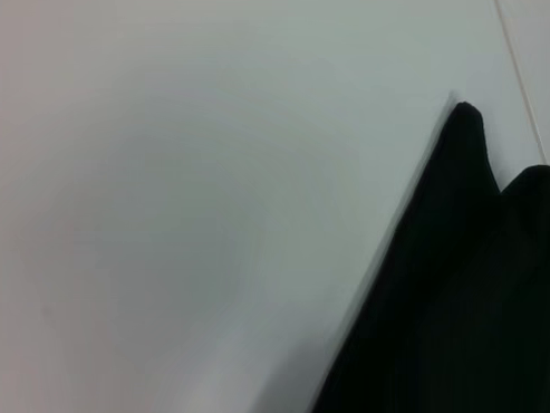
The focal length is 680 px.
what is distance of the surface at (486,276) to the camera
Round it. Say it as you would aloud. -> twenty-five centimetres
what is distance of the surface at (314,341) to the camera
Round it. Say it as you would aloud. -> twenty centimetres
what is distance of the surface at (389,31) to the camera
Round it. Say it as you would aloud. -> twenty-four centimetres
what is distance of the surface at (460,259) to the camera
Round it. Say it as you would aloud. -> twenty-five centimetres
